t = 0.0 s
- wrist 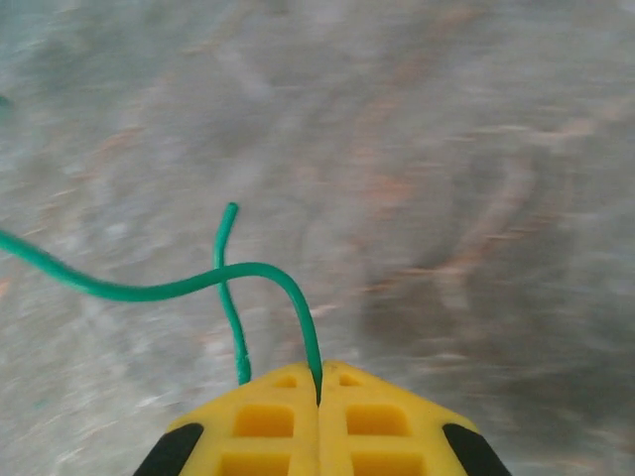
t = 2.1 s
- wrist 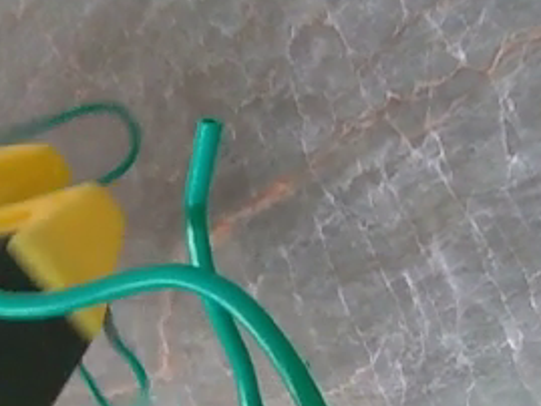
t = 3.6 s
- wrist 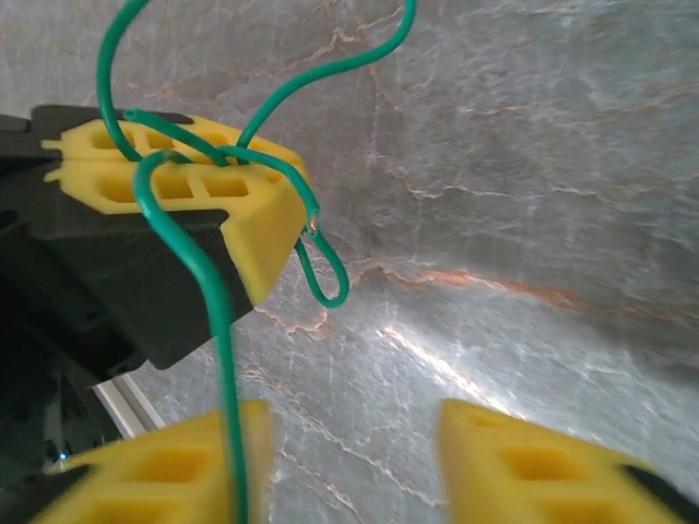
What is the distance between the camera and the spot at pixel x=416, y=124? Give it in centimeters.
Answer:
Around 15.3 cm.
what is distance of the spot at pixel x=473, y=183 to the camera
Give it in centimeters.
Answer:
Around 14.2 cm.
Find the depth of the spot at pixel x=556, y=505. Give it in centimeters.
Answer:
Around 5.8 cm.
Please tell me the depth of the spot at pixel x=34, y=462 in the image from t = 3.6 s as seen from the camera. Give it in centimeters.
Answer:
Around 8.8 cm.
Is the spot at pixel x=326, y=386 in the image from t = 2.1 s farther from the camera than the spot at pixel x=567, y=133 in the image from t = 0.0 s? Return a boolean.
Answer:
True
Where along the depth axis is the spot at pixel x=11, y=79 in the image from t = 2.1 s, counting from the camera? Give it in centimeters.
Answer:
Around 39.4 cm.
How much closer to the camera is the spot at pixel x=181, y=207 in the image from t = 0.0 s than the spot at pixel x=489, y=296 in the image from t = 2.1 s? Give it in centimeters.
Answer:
6.8 cm.
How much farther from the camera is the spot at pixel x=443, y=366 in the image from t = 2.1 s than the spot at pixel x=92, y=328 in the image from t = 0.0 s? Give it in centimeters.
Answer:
5.6 cm.
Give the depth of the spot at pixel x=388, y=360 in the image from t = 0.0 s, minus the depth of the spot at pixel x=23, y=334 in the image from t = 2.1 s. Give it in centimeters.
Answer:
-9.0 cm.
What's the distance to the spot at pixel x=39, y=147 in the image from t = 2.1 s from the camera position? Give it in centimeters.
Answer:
Around 26.9 cm.
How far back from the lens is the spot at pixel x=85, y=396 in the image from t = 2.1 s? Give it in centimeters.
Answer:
Around 36.4 cm.
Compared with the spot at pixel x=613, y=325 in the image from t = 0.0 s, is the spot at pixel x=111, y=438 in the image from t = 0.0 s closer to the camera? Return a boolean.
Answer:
False
